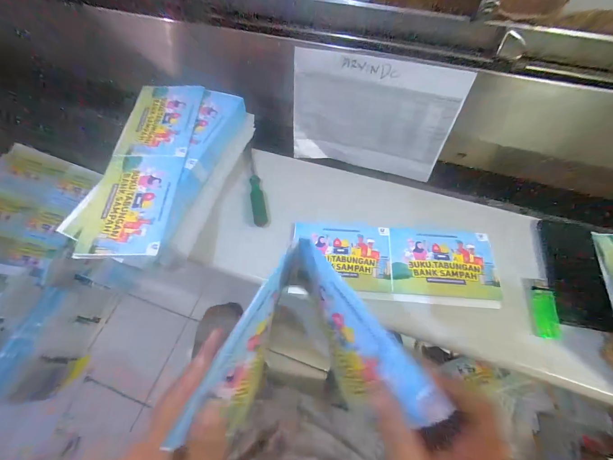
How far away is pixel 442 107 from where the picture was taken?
18.04 inches

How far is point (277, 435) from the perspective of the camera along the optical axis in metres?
0.40

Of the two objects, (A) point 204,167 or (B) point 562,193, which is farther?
(B) point 562,193

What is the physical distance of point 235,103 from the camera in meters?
0.45

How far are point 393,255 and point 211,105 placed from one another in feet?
1.25

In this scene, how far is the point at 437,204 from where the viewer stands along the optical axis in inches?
21.38

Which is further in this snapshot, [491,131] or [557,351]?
[491,131]

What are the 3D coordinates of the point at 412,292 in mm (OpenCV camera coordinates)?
(155, 92, 396)

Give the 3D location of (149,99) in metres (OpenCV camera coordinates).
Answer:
(-0.263, -0.218, 0.452)

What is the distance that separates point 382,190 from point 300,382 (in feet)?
1.39

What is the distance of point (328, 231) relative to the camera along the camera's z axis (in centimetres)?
44.7

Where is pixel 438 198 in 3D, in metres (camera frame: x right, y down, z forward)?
(0.265, -0.064, 0.542)

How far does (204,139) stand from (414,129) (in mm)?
366

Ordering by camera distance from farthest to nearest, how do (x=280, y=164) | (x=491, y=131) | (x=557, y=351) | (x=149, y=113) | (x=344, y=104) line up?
(x=491, y=131) > (x=280, y=164) > (x=344, y=104) > (x=149, y=113) > (x=557, y=351)

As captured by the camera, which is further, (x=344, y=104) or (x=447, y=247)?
(x=344, y=104)

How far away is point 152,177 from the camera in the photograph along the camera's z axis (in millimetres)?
377

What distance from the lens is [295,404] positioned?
0.44 meters

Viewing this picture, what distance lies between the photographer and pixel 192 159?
0.40m

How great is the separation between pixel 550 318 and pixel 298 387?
396 mm

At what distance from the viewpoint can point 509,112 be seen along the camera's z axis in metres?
0.89

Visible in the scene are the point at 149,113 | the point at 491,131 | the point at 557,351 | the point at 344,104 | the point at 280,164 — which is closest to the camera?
the point at 557,351

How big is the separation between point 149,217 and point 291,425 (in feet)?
1.20

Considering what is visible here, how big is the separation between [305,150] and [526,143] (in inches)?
29.89
